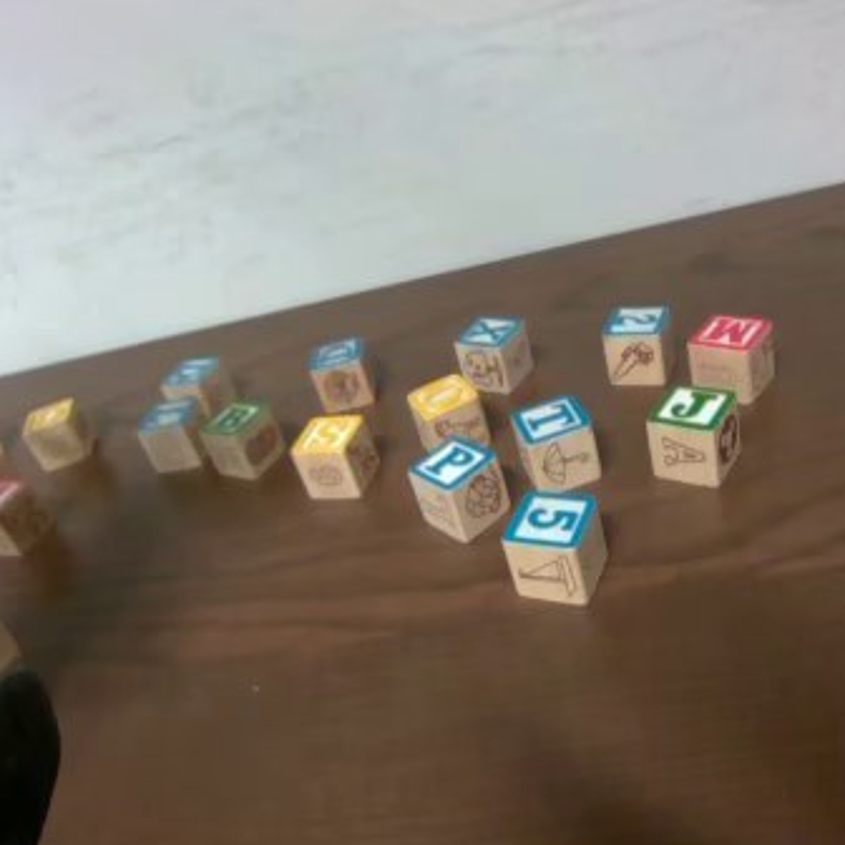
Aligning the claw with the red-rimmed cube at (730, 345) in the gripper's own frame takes 13 cm right and 5 cm down.
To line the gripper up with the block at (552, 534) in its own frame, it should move 4 cm right and 9 cm down.
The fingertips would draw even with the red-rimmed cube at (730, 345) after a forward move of 29 cm.
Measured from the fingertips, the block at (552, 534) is 21 cm away.
